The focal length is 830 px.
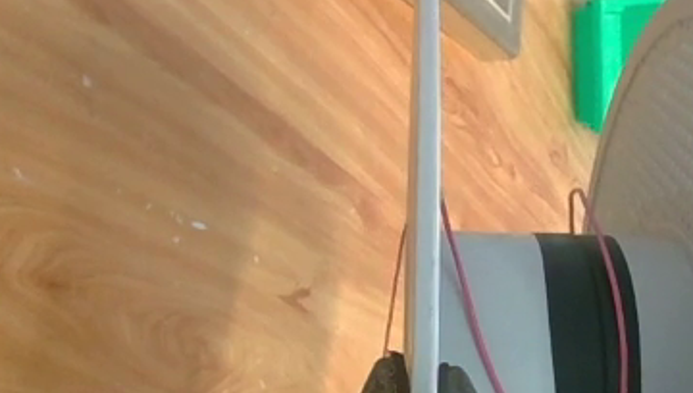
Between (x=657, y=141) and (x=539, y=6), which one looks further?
(x=539, y=6)

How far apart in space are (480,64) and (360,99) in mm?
162

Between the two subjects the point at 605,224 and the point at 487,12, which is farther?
the point at 487,12

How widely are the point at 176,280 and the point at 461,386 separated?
20.2 cm

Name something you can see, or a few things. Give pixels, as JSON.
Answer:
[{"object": "limp cable", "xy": [624, 374]}]

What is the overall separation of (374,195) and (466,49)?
0.497 feet

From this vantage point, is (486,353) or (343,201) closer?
(486,353)

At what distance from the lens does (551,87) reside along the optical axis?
2.309 feet

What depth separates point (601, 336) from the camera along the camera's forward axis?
6.67 inches

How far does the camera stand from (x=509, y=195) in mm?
619

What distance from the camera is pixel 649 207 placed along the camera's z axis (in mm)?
197

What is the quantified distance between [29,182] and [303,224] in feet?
0.475

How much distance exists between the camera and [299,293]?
38.0 centimetres

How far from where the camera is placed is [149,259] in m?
0.301

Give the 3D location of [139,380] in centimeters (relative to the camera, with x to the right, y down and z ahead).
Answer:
(-7.2, 6.5, 29.5)

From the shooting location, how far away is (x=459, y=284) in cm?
18.4

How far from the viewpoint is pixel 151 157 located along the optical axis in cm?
30.2

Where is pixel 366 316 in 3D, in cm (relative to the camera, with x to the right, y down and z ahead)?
(1.1, 6.3, 43.2)
